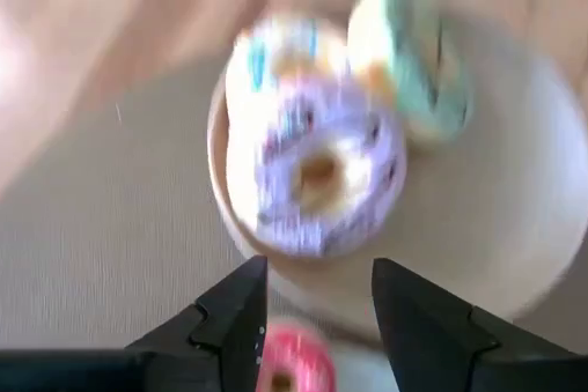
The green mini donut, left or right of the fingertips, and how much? Something like 1.6 in to the right.
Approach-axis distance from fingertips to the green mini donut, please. 3.4 in along the approach axis.
